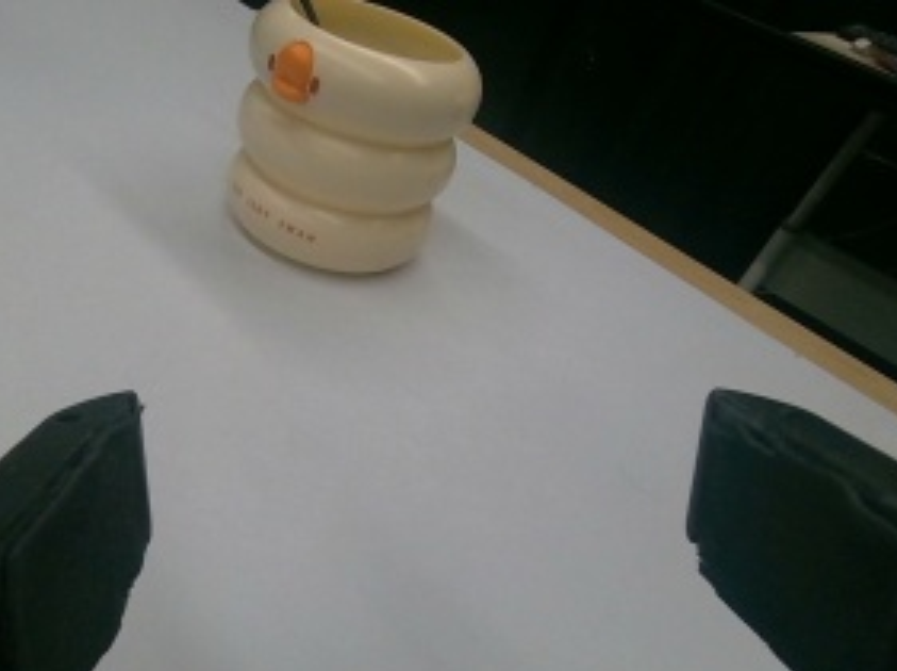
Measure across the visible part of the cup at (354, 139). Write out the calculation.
Physical span ≈ 9.9 cm
Edge pixels: (240, 101), (452, 172)
Span in pixels = √((452 − 240)² + (172 − 101)²) = 224 px
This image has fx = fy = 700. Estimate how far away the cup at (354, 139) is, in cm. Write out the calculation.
Distance from the camera = focal length × physical span / span in pixels = 700 × 9.9 / 224 = 30.9 cm
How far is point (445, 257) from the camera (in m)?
0.374
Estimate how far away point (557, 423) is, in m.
0.291
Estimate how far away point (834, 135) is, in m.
1.394
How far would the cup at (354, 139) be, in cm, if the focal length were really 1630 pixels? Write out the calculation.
Distance from the camera = focal length × physical span / span in pixels = 1630 × 9.9 / 224 = 72.0 cm
